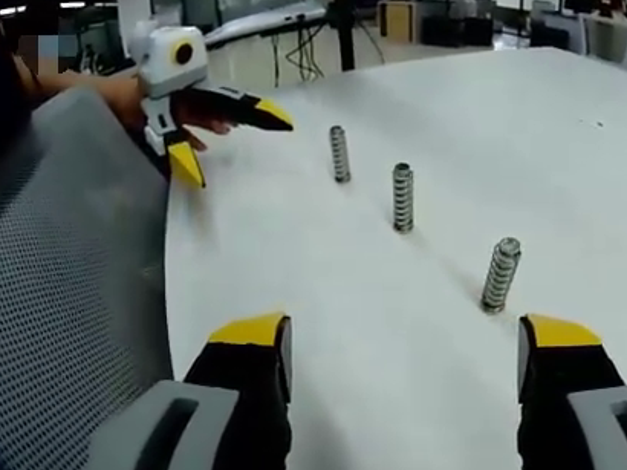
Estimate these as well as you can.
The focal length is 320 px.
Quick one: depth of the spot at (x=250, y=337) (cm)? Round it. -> The depth is 10 cm.
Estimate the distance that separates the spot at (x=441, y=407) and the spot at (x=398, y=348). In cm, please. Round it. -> About 5 cm, straight-line.
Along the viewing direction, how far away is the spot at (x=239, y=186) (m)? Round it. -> Its depth is about 0.36 m.
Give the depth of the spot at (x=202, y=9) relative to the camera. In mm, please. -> It's roughly 4285 mm from the lens.
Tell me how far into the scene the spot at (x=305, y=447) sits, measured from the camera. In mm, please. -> 149 mm, roughly.
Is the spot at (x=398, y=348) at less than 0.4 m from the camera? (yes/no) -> yes
